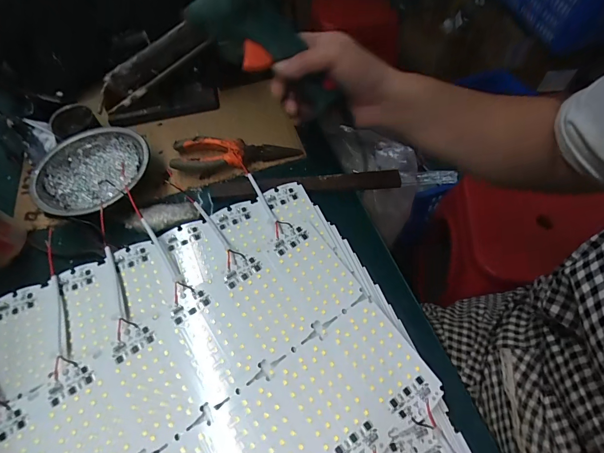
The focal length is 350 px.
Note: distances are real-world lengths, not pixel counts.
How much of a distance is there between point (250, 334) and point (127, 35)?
18.89 inches

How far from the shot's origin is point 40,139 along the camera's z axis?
42.3 centimetres

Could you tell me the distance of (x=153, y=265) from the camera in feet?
1.02

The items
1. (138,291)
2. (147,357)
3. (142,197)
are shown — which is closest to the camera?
(147,357)

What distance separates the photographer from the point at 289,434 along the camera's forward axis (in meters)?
0.24

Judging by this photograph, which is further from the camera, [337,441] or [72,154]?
[72,154]

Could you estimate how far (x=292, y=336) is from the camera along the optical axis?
10.72 inches

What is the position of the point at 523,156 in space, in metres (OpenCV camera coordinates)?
(0.248, -0.078, 0.387)

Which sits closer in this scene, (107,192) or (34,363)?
(34,363)

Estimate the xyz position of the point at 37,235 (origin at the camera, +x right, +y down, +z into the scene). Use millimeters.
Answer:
(-296, 10, 386)

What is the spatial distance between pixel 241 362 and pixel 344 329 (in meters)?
0.08

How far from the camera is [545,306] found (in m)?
0.28

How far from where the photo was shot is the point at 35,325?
288 mm

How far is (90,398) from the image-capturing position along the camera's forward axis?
0.834ft

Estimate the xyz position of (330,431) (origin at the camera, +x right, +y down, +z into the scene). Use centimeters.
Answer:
(2.0, 14.5, 24.3)

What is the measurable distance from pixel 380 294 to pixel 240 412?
5.92 inches

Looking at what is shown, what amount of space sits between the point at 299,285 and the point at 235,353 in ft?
0.24

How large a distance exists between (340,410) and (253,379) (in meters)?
0.07

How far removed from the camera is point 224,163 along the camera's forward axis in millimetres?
412

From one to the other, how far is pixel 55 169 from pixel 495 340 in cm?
52.8

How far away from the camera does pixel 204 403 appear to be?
0.829 feet

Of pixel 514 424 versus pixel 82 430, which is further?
pixel 514 424

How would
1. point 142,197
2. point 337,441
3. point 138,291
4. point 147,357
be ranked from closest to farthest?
1. point 337,441
2. point 147,357
3. point 138,291
4. point 142,197
